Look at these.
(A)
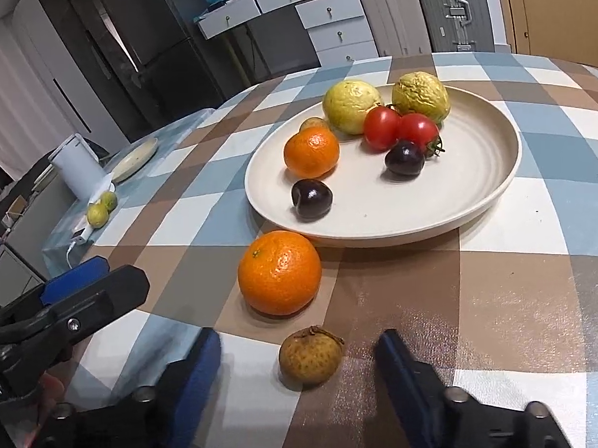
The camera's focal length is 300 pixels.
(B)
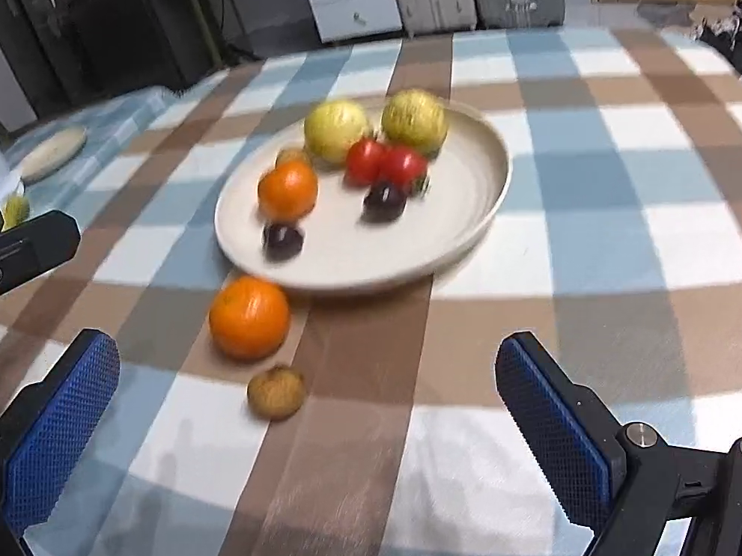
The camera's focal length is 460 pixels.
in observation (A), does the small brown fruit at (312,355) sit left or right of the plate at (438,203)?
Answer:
left
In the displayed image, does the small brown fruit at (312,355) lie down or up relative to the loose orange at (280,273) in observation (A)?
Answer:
down
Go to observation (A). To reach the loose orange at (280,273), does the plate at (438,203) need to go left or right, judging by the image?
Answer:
left
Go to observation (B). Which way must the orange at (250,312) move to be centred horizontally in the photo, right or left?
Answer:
right
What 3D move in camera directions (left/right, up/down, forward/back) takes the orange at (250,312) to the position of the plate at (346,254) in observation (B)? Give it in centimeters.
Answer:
5.1 centimetres right; 2.3 centimetres up; 5.6 centimetres forward
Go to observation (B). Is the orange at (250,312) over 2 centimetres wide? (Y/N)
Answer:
Y
